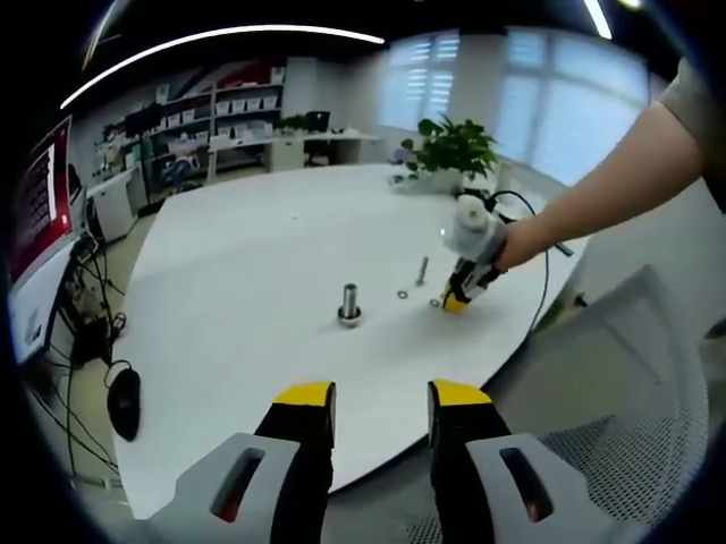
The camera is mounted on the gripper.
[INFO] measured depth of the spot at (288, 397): 87 mm
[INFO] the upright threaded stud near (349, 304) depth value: 338 mm
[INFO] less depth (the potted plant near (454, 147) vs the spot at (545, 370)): the spot at (545, 370)
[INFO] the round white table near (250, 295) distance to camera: 379 mm
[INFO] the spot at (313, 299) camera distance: 394 mm
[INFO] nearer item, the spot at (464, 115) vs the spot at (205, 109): the spot at (464, 115)
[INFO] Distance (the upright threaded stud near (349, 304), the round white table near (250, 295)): 191 mm
